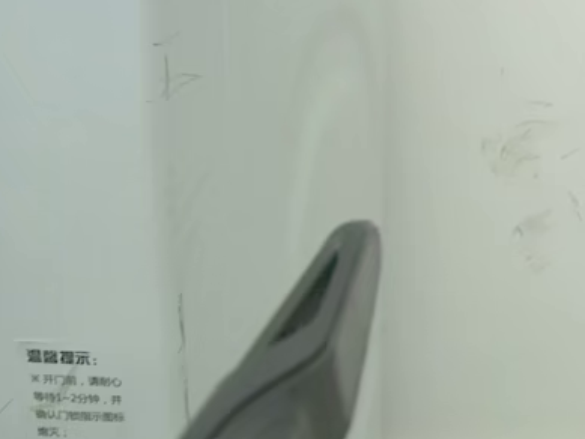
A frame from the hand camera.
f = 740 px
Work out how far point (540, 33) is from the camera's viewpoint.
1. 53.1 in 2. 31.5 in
2
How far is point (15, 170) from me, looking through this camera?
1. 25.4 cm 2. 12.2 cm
1
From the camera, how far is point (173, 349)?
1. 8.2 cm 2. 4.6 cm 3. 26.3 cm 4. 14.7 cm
3
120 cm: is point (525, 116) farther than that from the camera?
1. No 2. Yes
1
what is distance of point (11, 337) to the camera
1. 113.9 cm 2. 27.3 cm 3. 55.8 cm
2
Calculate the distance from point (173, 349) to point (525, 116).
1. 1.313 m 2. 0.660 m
2
